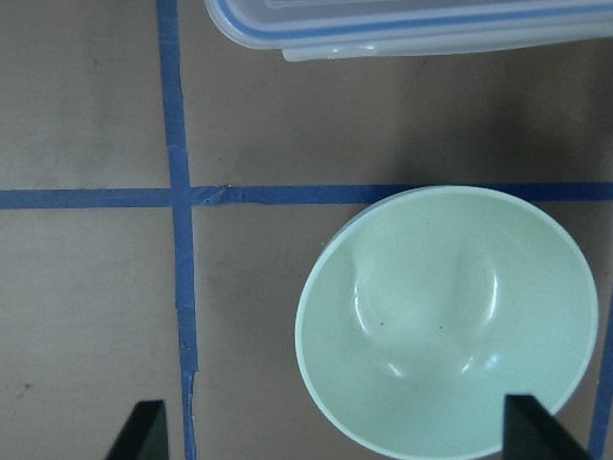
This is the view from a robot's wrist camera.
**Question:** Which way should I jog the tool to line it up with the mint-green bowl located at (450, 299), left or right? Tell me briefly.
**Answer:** The answer is right.

